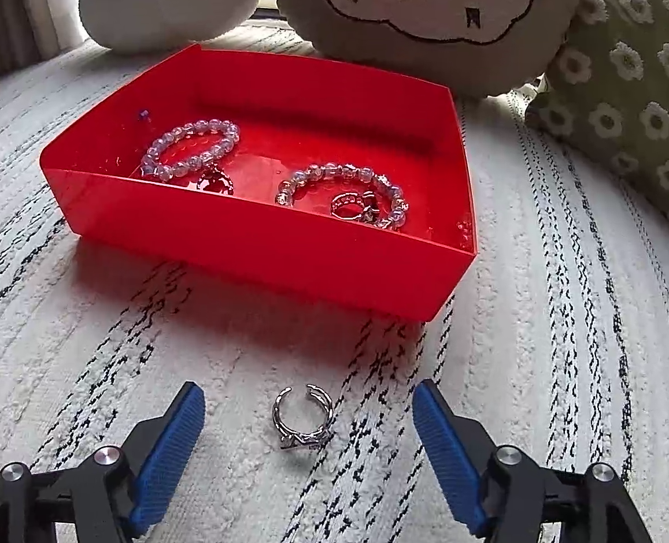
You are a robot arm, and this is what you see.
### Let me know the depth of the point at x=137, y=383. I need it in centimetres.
around 12.5 centimetres

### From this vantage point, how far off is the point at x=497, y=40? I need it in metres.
around 0.278 metres

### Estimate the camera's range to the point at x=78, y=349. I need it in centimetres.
around 12.8 centimetres

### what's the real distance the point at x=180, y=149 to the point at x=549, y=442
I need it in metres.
around 0.283 metres

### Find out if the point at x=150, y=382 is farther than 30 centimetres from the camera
no

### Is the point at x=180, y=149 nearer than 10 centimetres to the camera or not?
no

